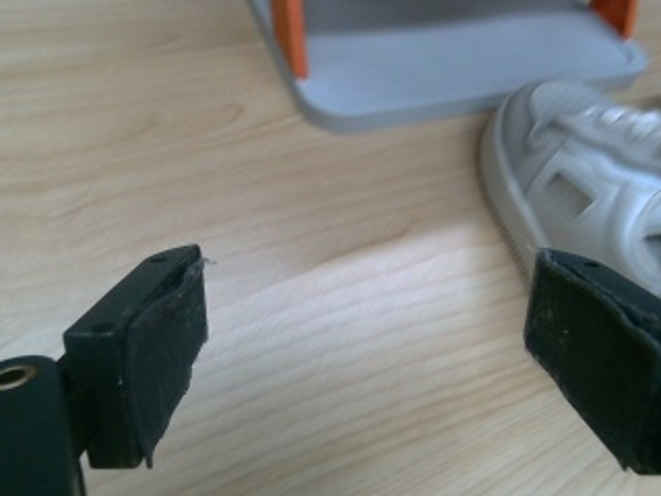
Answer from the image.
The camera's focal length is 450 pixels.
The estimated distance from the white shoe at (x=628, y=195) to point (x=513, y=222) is 53 millimetres.
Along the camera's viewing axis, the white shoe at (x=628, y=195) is 157 millimetres out.
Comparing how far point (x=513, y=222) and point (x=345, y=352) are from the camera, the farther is point (x=513, y=222).
